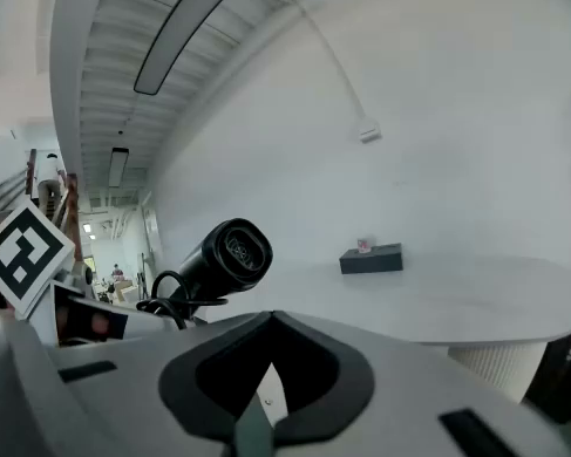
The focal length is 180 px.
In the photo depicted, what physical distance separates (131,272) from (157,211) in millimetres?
2534

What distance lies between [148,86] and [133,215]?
2.985 meters

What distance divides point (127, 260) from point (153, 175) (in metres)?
2.980

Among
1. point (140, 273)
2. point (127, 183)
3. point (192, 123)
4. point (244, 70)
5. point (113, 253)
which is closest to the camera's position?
point (244, 70)

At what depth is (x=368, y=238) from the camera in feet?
2.498

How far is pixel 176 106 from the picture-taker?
4.195ft

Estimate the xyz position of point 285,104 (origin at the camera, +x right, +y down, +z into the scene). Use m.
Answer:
(0.010, -0.666, 0.832)

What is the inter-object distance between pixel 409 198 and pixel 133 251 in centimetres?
469.1

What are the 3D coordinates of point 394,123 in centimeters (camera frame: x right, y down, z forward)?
(45.6, -42.3, 60.5)

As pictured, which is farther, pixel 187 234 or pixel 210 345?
pixel 187 234

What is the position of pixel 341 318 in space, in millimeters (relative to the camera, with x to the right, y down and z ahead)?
(307, 482, 889)

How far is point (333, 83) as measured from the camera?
68.5 cm

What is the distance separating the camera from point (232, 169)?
1.113 meters

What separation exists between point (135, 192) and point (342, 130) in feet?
10.783

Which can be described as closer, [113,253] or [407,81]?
[407,81]

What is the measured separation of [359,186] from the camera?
0.740 metres

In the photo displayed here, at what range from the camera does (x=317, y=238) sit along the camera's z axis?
895mm

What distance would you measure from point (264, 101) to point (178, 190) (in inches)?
47.84

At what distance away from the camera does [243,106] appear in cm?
97.4

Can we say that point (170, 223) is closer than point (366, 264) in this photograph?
No

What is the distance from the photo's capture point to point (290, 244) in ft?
3.232

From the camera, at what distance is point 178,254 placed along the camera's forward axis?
1.771 metres

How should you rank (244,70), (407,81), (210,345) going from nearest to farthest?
1. (210,345)
2. (407,81)
3. (244,70)
